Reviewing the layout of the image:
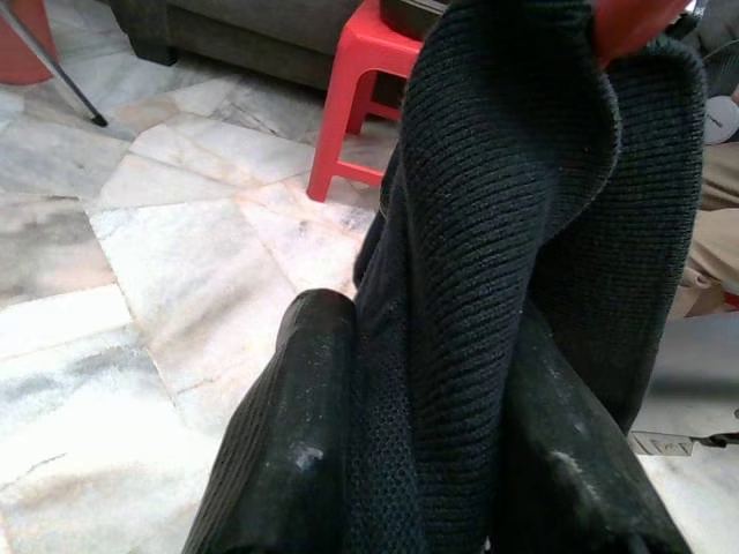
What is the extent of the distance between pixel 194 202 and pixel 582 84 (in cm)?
114.6

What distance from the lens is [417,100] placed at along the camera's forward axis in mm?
63

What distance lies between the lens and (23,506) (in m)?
0.680

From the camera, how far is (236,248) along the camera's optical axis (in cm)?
104.4

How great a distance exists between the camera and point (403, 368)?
67 mm

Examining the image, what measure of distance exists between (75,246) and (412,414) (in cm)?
110.1

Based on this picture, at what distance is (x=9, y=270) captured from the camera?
906mm

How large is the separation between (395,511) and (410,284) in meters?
0.030

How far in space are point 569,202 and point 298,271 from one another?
3.292 ft

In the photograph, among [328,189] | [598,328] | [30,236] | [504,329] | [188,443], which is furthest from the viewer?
[328,189]

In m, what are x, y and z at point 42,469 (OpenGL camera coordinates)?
(-0.511, -0.294, -0.711)

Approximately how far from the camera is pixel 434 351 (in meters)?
0.062

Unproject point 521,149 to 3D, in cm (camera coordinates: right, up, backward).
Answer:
(1.9, 1.7, -6.2)

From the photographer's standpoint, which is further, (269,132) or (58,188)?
(269,132)

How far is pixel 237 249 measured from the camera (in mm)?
1043

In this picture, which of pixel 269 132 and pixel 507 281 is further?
pixel 269 132

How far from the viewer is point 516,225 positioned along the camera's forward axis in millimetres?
61

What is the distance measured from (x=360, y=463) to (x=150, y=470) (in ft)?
2.702

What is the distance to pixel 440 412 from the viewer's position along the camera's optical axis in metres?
0.061

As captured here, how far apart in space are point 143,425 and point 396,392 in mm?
848

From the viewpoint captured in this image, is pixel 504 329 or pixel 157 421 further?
pixel 157 421

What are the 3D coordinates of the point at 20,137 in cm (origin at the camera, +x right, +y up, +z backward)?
(-86.7, 34.1, -113.1)

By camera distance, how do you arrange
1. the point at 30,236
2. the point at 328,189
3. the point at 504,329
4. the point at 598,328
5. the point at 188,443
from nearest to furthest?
the point at 504,329, the point at 598,328, the point at 188,443, the point at 30,236, the point at 328,189
